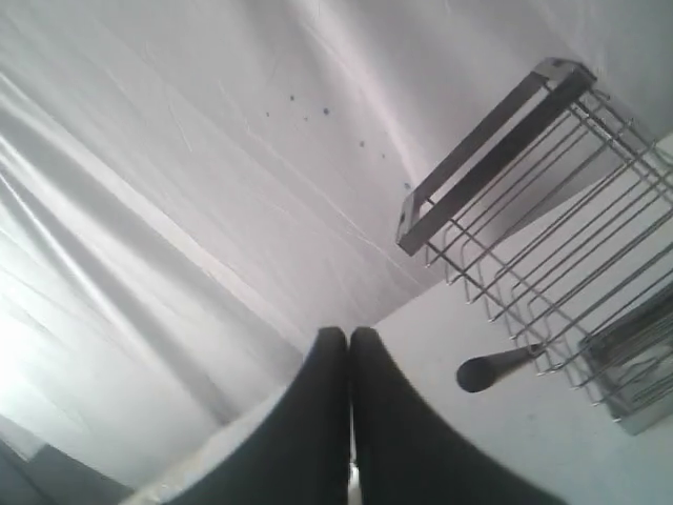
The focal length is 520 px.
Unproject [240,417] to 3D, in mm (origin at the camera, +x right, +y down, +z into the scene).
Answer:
(-223, 442, 1225)

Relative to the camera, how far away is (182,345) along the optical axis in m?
1.191

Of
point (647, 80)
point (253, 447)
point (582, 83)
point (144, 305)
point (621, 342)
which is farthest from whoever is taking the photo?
point (144, 305)

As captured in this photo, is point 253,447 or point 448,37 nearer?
point 253,447

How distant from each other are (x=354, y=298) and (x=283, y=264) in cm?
15.9

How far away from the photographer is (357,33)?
2.578 feet

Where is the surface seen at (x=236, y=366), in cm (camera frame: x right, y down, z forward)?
(-22.7, 31.4, 118.9)

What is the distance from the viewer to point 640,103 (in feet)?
2.327

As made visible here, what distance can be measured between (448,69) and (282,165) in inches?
12.88

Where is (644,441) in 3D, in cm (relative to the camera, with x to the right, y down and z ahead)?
(20.6, 14.1, 34.8)

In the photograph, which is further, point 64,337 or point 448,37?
point 64,337

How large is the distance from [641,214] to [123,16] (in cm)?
80.0

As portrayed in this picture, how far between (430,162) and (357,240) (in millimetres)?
213

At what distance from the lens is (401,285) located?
0.992m

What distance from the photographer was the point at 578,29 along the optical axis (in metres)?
0.698

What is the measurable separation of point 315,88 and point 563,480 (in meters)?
0.652

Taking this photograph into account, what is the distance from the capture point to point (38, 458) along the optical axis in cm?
149.5

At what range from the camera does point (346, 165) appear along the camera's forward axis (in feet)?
2.941

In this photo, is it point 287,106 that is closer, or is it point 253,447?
point 253,447

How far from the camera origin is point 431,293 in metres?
0.829

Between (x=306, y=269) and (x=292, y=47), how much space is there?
1.411 ft

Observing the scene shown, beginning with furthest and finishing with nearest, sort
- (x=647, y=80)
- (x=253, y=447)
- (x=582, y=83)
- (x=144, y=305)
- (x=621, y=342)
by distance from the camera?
(x=144, y=305) > (x=647, y=80) > (x=621, y=342) > (x=582, y=83) > (x=253, y=447)

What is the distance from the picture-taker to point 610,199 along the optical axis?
0.641 m
